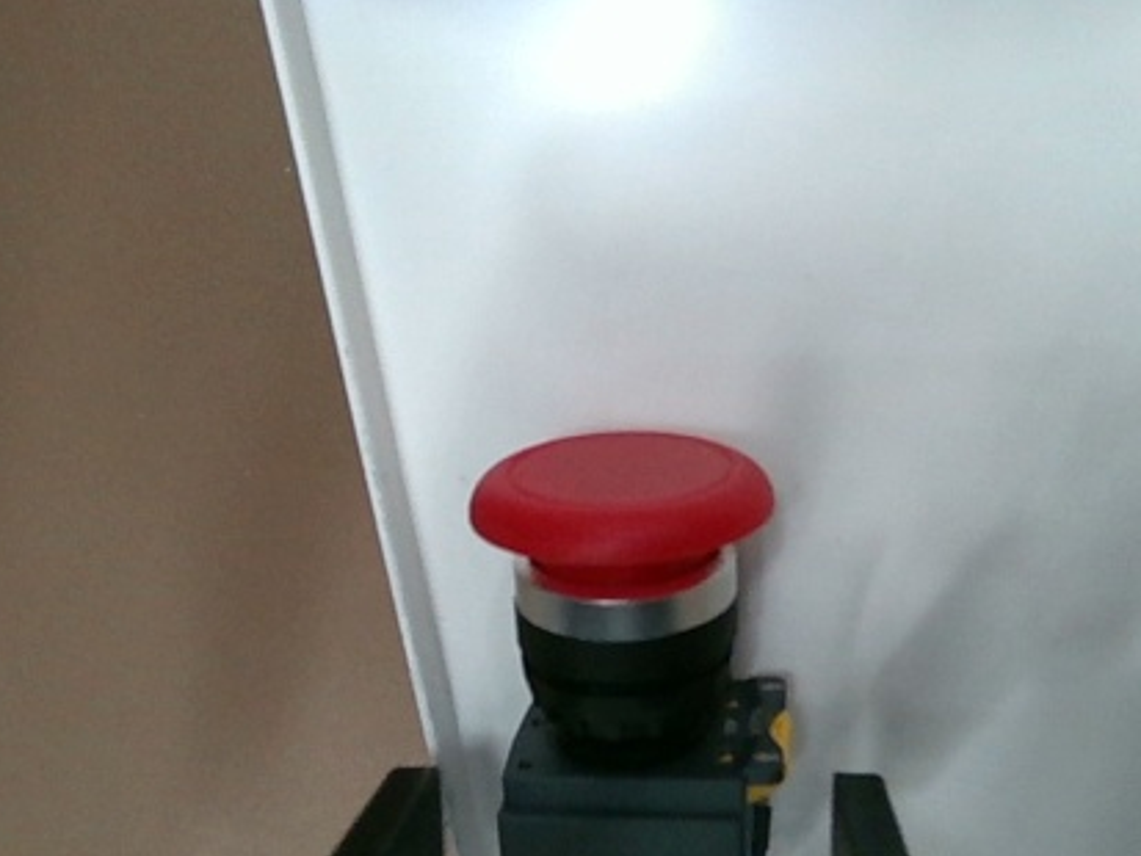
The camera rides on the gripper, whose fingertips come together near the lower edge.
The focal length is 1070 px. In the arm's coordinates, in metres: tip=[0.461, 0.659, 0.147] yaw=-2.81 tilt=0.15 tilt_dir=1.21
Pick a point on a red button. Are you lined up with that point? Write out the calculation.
Red button: at (625, 699)
Spot straight below the gripper: (643, 829)
Offset right in the image: about 0.000 m
Offset up in the image: about 0.028 m
Image right, in the arm's axes = (cos(yaw), sin(yaw)) = (cos(-2.81), sin(-2.81)) = (-0.946, -0.326)
Image up, in the arm's axes = (-sin(yaw), cos(yaw)) = (0.326, -0.946)
Move = offset right * image right + offset up * image up = 0.000 * (-0.946, -0.326) + 0.028 * (0.326, -0.946) = (0.009, -0.026) m
Goal = tip + move = (0.461, 0.659) + (0.009, -0.026) = (0.470, 0.633) m
Length of the move = sqrt(0.009^2 + (-0.026)^2) = 0.028 m
Lined up (within 0.02 m)? 0.028 >= 0.02, so no
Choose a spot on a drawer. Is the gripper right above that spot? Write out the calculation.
Drawer: at (1067, 327)
Spot straight below the gripper: (643, 829)
Offset right in the image: about 0.059 m
Offset up in the image: about 0.077 m
Image right, in the arm's axes = (cos(yaw), sin(yaw)) = (cos(-2.81), sin(-2.81)) = (-0.946, -0.326)
Image up, in the arm's axes = (-sin(yaw), cos(yaw)) = (0.326, -0.946)
Move = offset right * image right + offset up * image up = 0.059 * (-0.946, -0.326) + 0.077 * (0.326, -0.946) = (-0.031, -0.092) m
Goal = tip + move = (0.461, 0.659) + (-0.031, -0.092) = (0.430, 0.567) m
Length of the move = sqrt((-0.031)^2 + (-0.092)^2) = 0.097 m
Lined up (within 0.02 m)? 0.097 >= 0.02, so no
